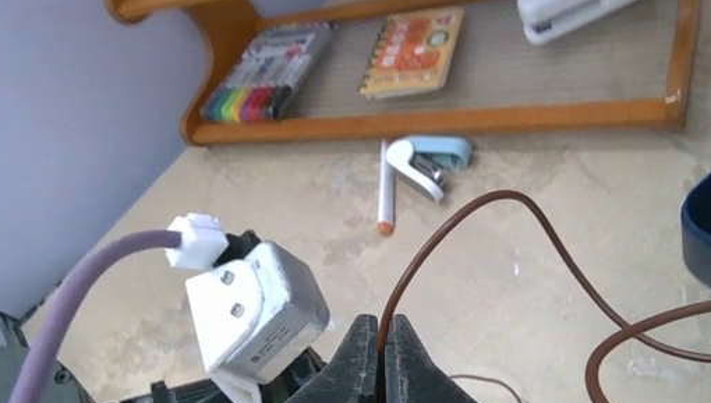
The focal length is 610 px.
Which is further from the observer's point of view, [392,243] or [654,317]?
[392,243]

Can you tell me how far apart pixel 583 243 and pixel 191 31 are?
503 millimetres

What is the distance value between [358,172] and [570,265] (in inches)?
8.75

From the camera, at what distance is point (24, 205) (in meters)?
0.686

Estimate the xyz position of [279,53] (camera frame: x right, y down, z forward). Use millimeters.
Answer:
(-79, -155, 665)

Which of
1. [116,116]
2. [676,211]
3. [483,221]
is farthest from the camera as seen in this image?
[116,116]

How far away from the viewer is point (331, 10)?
0.690 metres

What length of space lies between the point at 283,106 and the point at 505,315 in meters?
0.318

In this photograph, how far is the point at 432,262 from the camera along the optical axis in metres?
0.474

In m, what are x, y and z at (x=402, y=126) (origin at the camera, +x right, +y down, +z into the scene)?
(0.041, -0.063, 0.526)

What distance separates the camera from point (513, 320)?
417 mm

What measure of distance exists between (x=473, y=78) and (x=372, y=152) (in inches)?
4.40

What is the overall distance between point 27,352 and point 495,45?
462mm

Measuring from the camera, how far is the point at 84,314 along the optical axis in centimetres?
64.8

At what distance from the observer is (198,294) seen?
23.9cm

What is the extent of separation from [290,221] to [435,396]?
49.1cm

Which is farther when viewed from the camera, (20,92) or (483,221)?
(20,92)

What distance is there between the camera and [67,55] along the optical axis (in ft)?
2.131

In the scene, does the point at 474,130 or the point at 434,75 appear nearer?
the point at 474,130

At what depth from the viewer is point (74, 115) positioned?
677 millimetres

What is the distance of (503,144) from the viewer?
0.503 m

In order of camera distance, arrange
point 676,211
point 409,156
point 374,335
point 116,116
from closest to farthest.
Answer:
point 374,335 → point 676,211 → point 409,156 → point 116,116

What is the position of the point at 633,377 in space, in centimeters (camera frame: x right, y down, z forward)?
(17.3, 10.9, 35.8)
